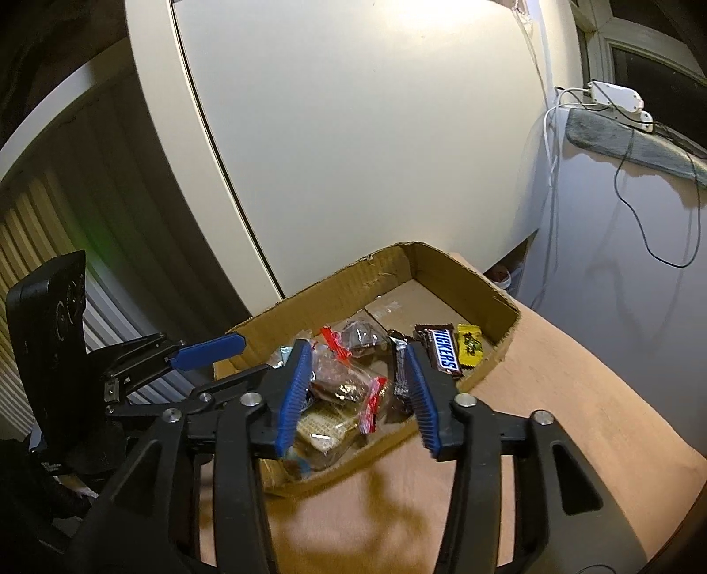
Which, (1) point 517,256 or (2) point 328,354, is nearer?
(2) point 328,354

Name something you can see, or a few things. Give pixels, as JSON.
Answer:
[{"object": "bench", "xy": [575, 398]}]

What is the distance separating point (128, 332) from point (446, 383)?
0.436m

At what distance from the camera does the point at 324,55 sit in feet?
0.609

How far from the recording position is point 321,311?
30.1 centimetres

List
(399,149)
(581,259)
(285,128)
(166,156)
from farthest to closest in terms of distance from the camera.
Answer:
(581,259), (399,149), (285,128), (166,156)

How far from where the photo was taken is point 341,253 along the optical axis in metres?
0.310

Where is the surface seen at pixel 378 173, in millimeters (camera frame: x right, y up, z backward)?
(26, 115, -281)

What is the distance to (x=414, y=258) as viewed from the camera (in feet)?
1.070

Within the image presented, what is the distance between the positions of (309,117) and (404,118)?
0.111 metres

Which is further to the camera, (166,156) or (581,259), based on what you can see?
(581,259)

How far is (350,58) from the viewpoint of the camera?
19.7 cm

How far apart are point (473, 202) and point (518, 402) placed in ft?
1.006

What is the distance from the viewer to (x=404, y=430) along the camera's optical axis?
17.0 centimetres

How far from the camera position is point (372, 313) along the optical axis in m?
0.314

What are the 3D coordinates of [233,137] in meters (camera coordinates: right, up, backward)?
(-0.101, 0.118, -0.189)

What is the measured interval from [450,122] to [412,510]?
41.5 centimetres

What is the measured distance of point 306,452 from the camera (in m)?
0.186
